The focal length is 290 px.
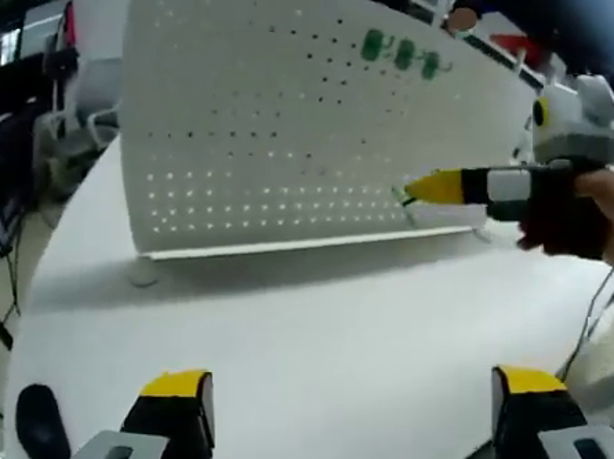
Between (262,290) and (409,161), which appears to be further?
(409,161)

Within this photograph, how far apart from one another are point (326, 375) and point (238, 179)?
25.9cm

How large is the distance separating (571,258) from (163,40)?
1.055 meters

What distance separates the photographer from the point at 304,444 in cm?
22.1

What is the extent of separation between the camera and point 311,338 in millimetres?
330

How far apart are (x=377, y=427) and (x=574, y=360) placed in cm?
39.1

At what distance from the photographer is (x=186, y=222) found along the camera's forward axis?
0.379 meters

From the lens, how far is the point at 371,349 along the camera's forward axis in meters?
0.325

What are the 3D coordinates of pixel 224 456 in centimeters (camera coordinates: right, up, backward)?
(-8.4, -20.1, -19.8)

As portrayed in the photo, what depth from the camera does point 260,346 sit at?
1.014ft

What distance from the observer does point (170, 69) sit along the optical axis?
0.261 m

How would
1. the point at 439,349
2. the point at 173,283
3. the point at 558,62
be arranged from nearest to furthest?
the point at 439,349, the point at 173,283, the point at 558,62

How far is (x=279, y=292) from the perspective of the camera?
1.259 ft

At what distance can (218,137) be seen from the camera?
1.078 feet

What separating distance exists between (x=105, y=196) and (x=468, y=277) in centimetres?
73.1

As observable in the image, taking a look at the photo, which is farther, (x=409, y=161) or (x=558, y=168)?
(x=409, y=161)

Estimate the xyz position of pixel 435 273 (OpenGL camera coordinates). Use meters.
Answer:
(0.219, -0.076, -0.466)

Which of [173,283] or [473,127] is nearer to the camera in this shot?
[173,283]

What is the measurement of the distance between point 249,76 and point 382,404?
388mm

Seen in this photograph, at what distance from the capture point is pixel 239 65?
0.286 metres

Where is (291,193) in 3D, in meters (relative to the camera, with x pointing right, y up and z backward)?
(-0.022, 0.050, -0.411)

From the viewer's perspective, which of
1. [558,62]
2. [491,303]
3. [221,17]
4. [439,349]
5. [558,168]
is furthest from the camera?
[558,62]

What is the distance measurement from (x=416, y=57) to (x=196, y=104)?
0.293m
